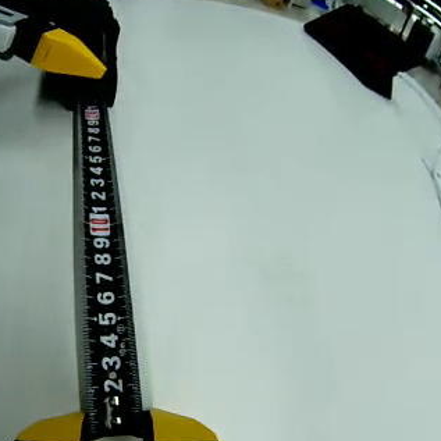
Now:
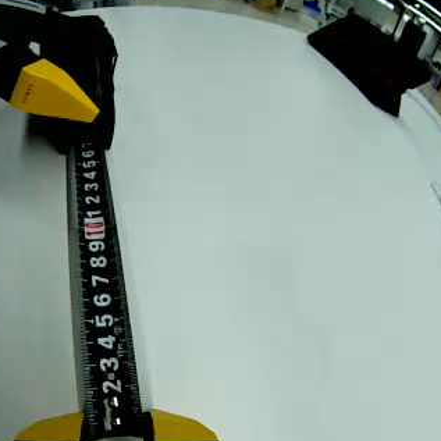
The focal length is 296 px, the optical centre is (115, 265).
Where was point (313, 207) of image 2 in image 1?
[301, 167]
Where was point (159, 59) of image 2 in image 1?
[161, 41]
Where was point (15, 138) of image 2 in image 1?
[28, 103]
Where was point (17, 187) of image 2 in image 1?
[29, 142]
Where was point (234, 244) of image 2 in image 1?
[224, 190]
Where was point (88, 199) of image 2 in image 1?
[92, 147]
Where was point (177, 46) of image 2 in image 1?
[179, 31]
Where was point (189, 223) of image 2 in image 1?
[183, 171]
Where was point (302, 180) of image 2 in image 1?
[291, 144]
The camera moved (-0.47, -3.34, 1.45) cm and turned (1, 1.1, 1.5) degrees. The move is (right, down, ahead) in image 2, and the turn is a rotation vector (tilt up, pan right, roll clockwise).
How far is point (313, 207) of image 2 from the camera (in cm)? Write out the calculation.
Match in image 1: (301, 167)
Lens distortion: too large to triangulate
Depth by eye ≈ 16.9 cm
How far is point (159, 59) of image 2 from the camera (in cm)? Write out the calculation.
Match in image 1: (161, 41)
Lens distortion: too large to triangulate
Depth by eye ≈ 24.5 cm
